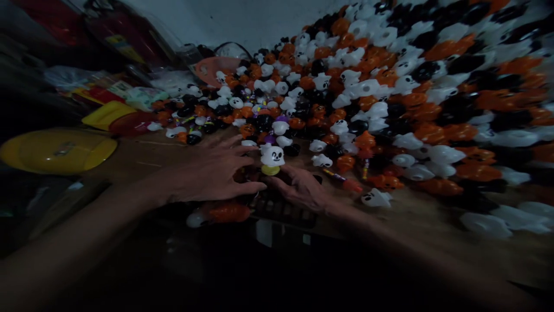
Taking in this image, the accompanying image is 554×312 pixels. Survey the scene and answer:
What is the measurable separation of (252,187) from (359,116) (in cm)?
30.1

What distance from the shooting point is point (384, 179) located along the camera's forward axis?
0.244 metres

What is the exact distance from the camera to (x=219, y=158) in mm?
169

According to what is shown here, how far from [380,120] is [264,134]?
26.0 centimetres

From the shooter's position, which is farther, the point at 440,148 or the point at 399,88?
the point at 399,88

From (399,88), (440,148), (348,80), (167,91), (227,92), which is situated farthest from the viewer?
(167,91)

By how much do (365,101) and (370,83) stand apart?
0.042 metres

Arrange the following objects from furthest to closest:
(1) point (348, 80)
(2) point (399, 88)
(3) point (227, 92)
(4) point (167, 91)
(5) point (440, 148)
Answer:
(4) point (167, 91)
(3) point (227, 92)
(1) point (348, 80)
(2) point (399, 88)
(5) point (440, 148)

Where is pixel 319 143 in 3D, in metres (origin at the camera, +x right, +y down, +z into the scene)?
(0.091, -0.035, 0.314)

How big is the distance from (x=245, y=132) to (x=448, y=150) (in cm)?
39.1

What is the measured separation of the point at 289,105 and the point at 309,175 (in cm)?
23.9

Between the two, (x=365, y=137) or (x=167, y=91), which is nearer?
(x=365, y=137)

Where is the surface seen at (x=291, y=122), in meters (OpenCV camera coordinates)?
(0.027, -0.102, 0.318)

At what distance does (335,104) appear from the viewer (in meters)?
0.327

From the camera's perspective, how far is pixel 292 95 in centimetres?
34.9

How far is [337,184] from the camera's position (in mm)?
273

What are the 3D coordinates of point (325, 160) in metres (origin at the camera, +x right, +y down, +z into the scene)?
(0.096, 0.014, 0.287)

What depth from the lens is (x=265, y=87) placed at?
1.239 ft

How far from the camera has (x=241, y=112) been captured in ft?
1.300

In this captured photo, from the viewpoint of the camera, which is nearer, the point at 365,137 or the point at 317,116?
the point at 365,137

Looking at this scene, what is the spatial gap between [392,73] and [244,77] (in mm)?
435

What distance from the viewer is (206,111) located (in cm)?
43.3

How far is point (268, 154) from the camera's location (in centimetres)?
20.8
